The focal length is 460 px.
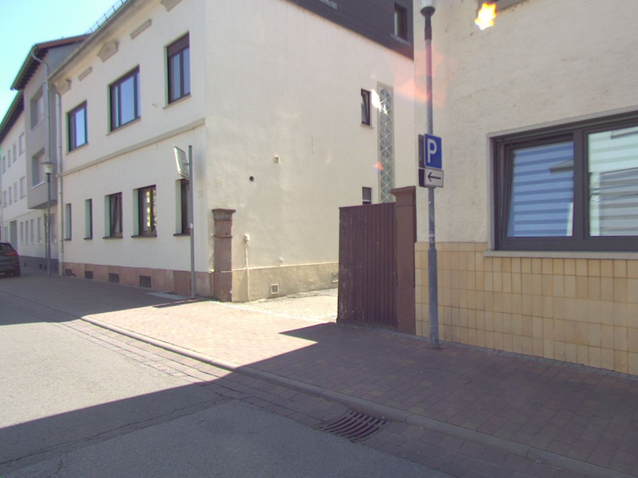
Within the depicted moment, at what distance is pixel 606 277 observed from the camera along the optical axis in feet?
15.7

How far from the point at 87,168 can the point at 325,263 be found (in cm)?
1005

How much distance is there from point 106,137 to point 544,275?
48.8 feet

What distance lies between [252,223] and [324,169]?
314 centimetres

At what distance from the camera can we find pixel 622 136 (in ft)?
16.0

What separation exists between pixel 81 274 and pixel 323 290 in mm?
7965

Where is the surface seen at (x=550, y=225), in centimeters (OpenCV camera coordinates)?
(271, -15, 525)

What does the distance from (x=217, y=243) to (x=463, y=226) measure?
6.71 meters

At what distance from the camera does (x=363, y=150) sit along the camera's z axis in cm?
1524

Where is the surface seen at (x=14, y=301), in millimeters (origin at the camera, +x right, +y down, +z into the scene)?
(-5613, 1114, 8684)

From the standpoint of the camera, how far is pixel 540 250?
5.32 metres

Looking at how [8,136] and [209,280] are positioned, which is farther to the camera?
[8,136]

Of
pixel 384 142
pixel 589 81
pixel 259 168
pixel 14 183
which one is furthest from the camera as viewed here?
pixel 14 183

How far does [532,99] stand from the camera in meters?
5.48

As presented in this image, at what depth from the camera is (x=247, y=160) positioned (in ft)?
39.4

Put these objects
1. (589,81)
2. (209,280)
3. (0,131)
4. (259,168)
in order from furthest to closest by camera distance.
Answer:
(0,131) > (259,168) > (209,280) > (589,81)

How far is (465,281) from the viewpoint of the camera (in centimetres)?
605

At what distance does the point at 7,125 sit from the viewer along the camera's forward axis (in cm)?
3540

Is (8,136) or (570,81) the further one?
(8,136)

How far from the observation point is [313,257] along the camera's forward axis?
13.6m

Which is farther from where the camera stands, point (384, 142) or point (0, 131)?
point (0, 131)

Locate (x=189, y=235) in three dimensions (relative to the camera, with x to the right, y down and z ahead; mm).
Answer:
(-3312, -101, 11936)

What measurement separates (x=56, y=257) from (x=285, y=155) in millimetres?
16004
